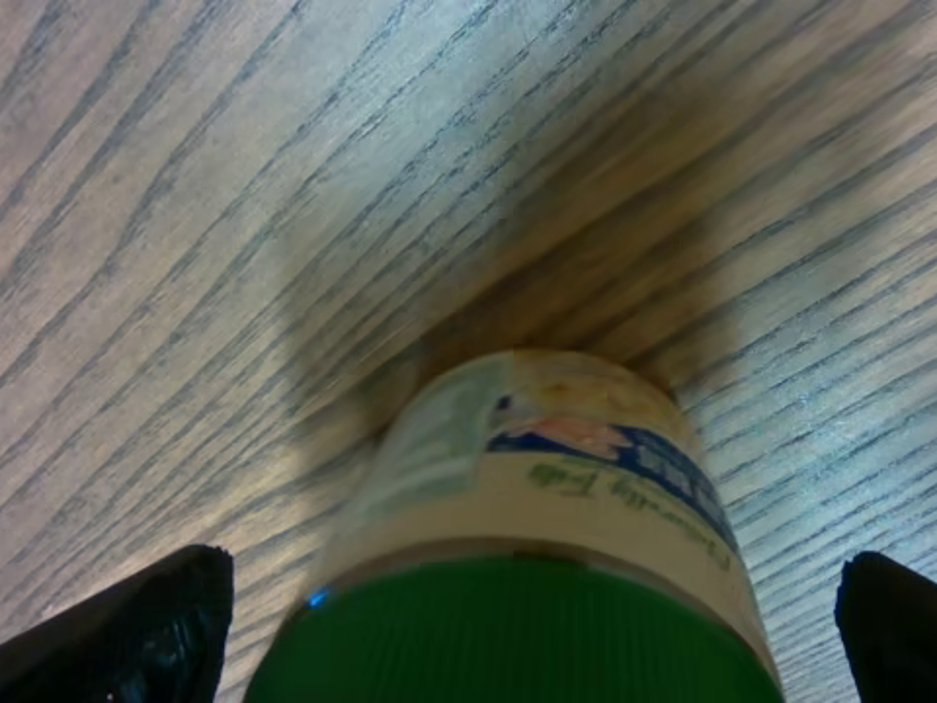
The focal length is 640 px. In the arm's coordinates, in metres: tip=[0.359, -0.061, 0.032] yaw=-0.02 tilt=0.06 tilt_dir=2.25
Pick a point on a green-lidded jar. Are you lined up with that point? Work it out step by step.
Green-lidded jar: at (529, 578)
Going straight down, the gripper lands at: (546, 446)
Offset right in the image ~ 0.001 m
Offset up in the image ~ 0.020 m, ignoring height (the point only appears below the landing spot because of the viewpoint)
Image right, in the arm's axes = (cos(yaw), sin(yaw)) = (cos(-0.02), sin(-0.02)) = (1.000, -0.020)
Image up, in the arm's axes = (-sin(yaw), cos(yaw)) = (0.020, 1.000)
Move = offset right * image right + offset up * image up = 0.001 * (1.000, -0.020) + 0.020 * (0.020, 1.000) = (0.001, 0.020) m
Target = tip + move = (0.359, -0.061) + (0.001, 0.020) = (0.360, -0.041) m
Distance to move = sqrt(0.001**2 + 0.020**2) = 0.02002 m
Lined up (within 0.02 m)? 0.02002 >= 0.02, so no
